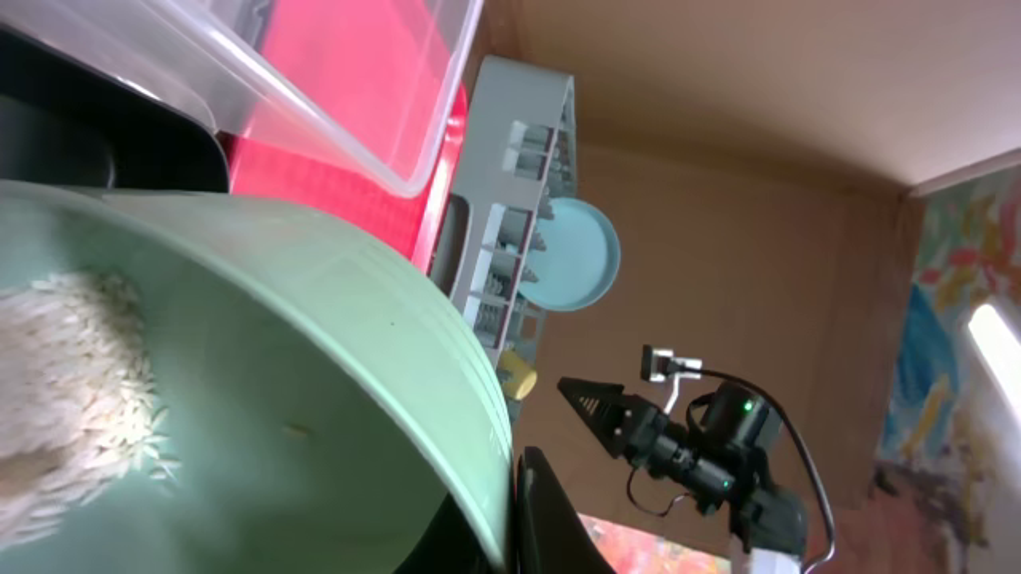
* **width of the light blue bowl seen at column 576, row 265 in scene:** 0.118 metres
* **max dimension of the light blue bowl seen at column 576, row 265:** 0.176 metres
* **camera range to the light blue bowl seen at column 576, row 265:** 0.839 metres
